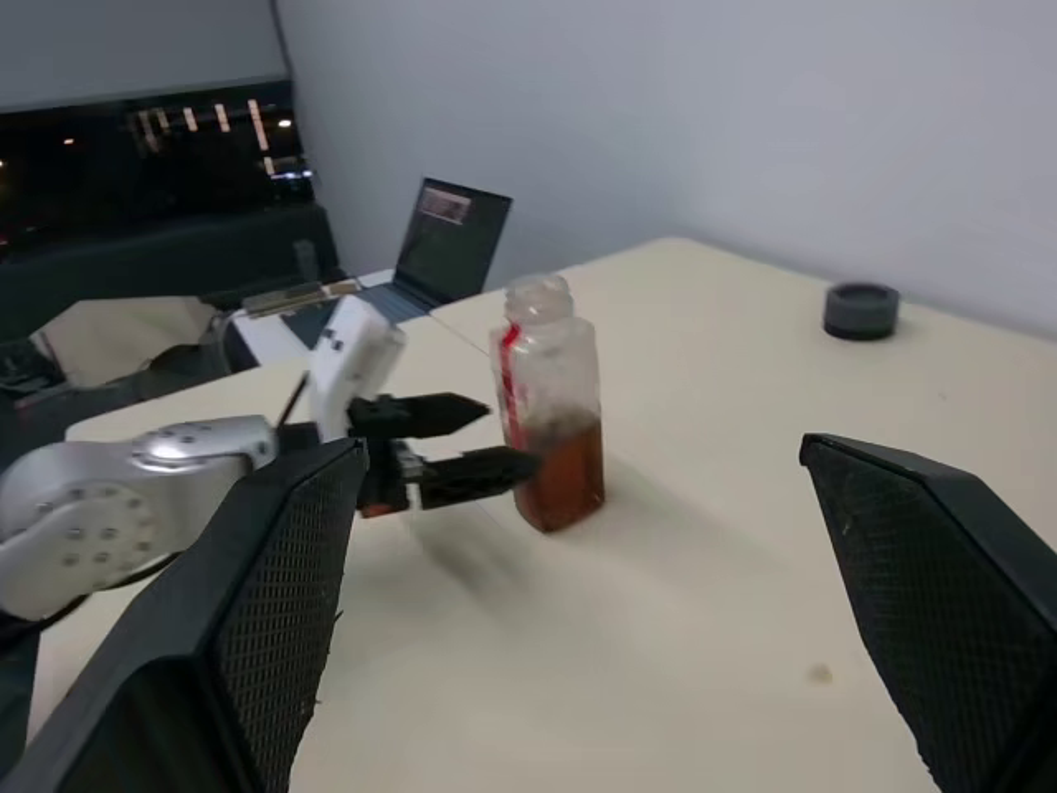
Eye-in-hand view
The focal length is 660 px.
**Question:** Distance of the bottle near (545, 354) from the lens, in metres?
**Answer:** 0.347 metres

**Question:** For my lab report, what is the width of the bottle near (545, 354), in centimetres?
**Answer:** 6.0 centimetres

